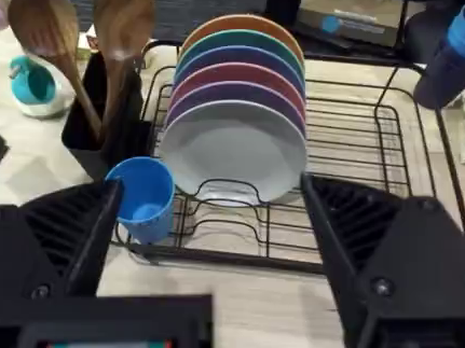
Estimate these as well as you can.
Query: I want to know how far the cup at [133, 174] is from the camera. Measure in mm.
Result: Around 447 millimetres.
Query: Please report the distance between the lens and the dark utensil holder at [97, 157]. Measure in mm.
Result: The dark utensil holder at [97, 157] sits about 436 millimetres away.
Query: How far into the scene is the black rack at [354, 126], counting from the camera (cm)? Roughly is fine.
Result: Around 61 centimetres.
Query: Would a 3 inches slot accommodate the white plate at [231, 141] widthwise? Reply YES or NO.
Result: NO
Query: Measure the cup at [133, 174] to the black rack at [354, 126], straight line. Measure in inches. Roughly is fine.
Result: I'd say 14 inches.
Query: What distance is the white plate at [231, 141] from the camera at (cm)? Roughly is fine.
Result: I'd estimate 47 centimetres.
